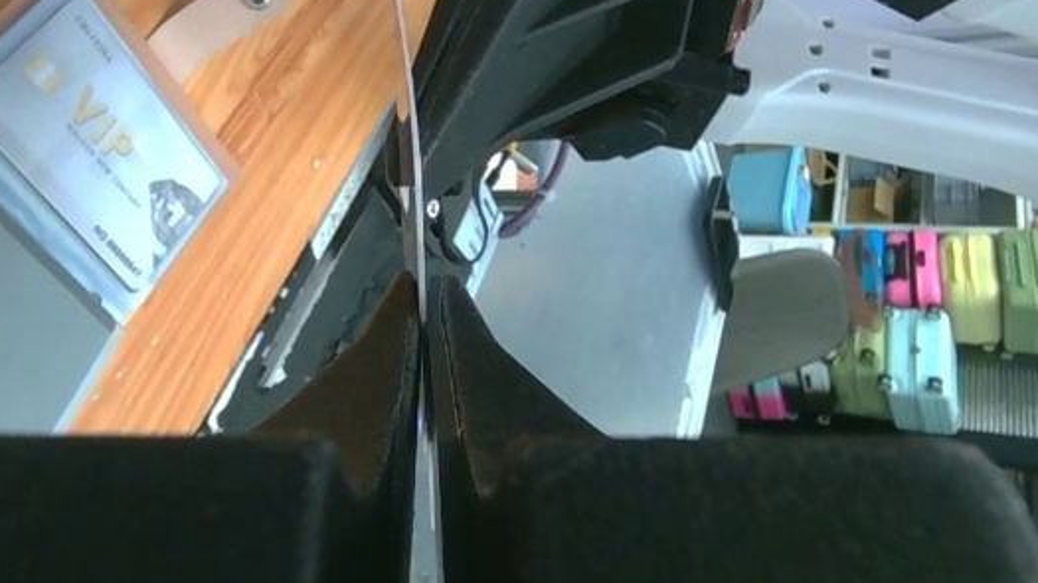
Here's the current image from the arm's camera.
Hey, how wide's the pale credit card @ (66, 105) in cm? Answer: About 5.3 centimeters.
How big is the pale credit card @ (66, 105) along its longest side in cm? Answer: About 8.6 centimeters.
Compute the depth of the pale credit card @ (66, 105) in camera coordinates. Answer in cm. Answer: About 26.9 centimeters.
